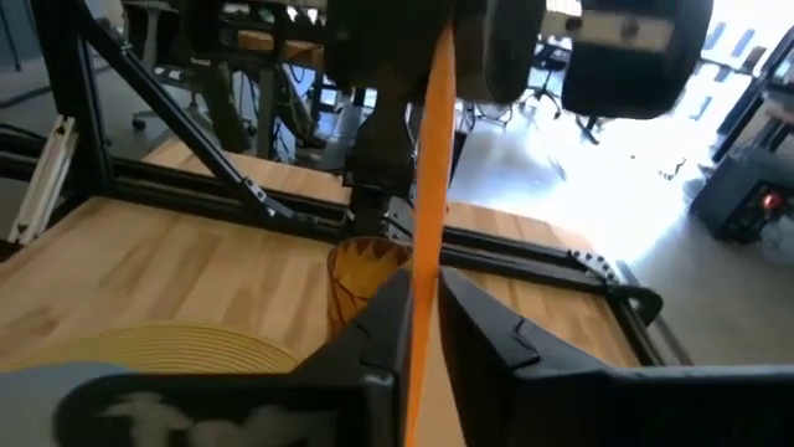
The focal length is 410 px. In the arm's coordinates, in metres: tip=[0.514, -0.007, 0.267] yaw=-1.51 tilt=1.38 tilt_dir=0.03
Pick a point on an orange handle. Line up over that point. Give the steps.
Orange handle: at (426, 256)
Where the gripper would land: (434, 289)
Offset right in the image: about -0.004 m
Offset up in the image: about 0.004 m
Image right, in the arm's axes = (cos(yaw), sin(yaw)) = (cos(-1.51), sin(-1.51)) = (0.061, -0.998)
Image up, in the arm's axes = (-sin(yaw), cos(yaw)) = (0.998, 0.061)
Move = offset right * image right + offset up * image up = -0.004 * (0.061, -0.998) + 0.004 * (0.998, 0.061) = (0.004, 0.004) m
Goal = tip + move = (0.514, -0.007) + (0.004, 0.004) = (0.518, -0.003) m
Distance to move = sqrt(0.004^2 + 0.004^2) = 0.006 m
Lined up to begin with (within 0.02 m)? 0.006 < 0.02, so yes
